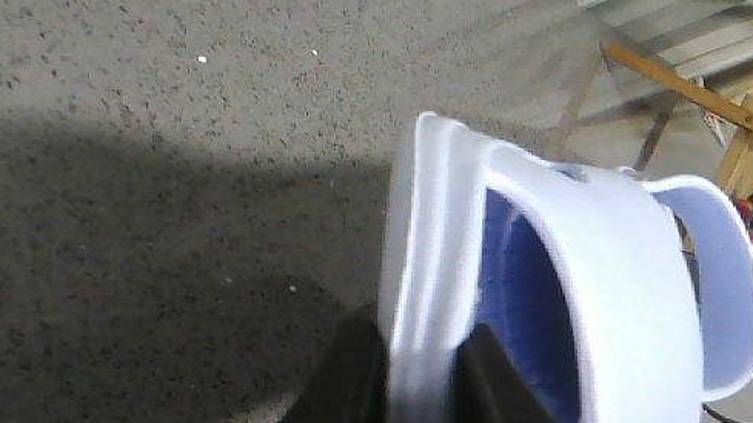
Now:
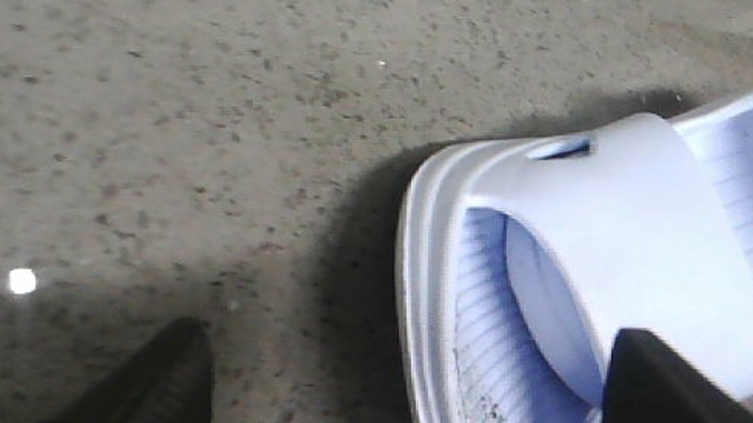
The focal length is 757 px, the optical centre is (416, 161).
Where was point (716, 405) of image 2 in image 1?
on the gripper
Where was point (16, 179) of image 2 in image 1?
out of view
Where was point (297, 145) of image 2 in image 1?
out of view
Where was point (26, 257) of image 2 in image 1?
out of view
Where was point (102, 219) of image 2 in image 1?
out of view
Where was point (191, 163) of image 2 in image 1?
out of view
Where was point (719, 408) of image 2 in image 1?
on the gripper
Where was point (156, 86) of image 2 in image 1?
out of view
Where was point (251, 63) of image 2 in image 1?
out of view
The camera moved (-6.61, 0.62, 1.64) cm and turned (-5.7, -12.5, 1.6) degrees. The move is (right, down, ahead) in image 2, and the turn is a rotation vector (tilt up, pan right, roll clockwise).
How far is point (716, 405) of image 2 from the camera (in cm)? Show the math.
Same point in image 1: it moves with the camera, so can't triangulate
Depth ~ 9.2 cm
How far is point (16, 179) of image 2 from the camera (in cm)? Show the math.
Same point in image 1: out of view, so can't triangulate
Depth ~ 15.3 cm
